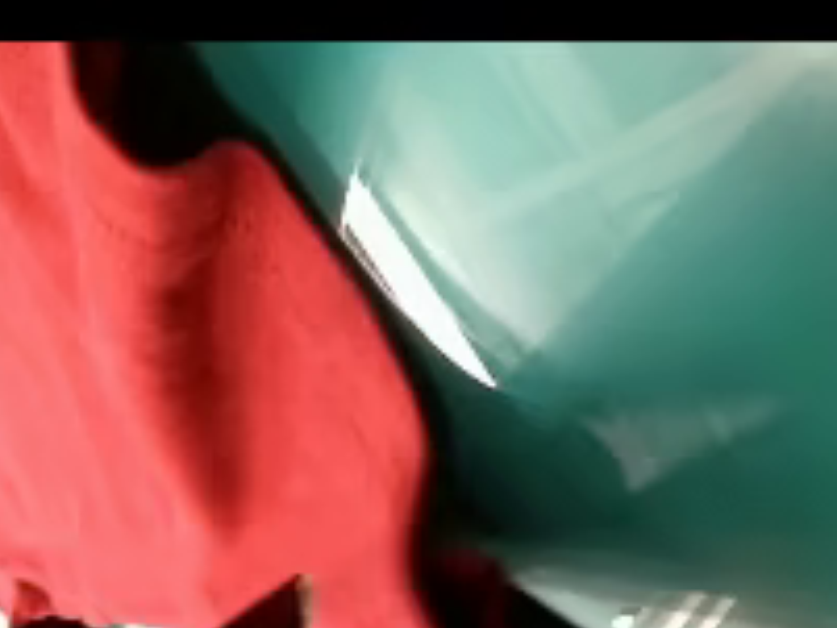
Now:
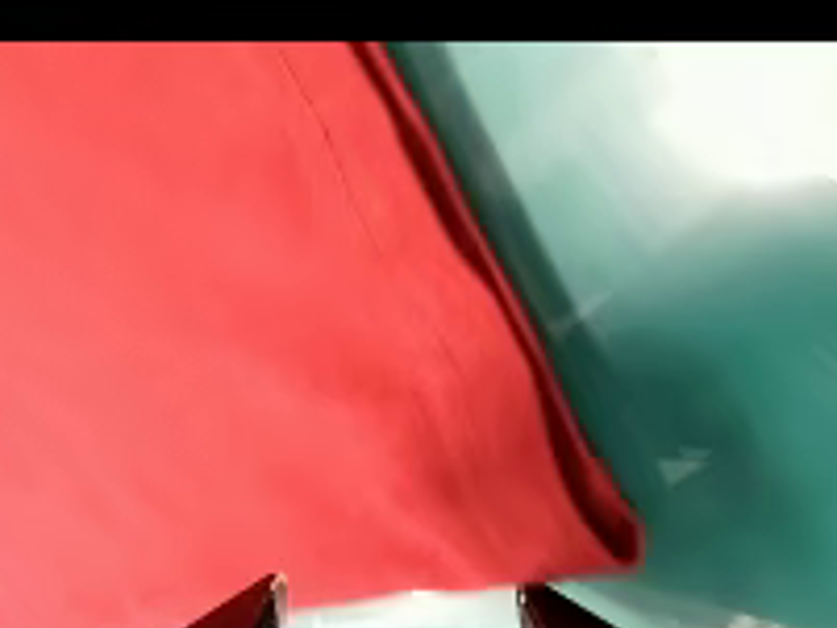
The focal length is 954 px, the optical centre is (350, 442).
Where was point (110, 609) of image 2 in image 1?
[163, 601]
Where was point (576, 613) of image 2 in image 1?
on the gripper
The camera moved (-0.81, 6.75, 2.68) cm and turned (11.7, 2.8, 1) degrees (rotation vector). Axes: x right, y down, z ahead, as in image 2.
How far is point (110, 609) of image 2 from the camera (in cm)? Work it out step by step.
In image 1: (163, 601)
Lens distortion: small
Corrected for the turn = (163, 601) rotated by (-11.7, -2.8, -1) degrees = (106, 818)
Shift in y = 818 − 609 = 209 px
Pixels from centre = 818 − 442 = 376 px
Depth = (focal length × move down − pixels from centre × move ahead) / shift = (954 × 6.75 − 376 × 2.68) / 209 = (6439.5 − 1007.68) / 209 = 5431.82 / 209 = 26.0 cm
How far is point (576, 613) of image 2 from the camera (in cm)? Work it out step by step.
In image 1: it moves with the camera, so can't triangulate
Depth by eye ≈ 14.0 cm
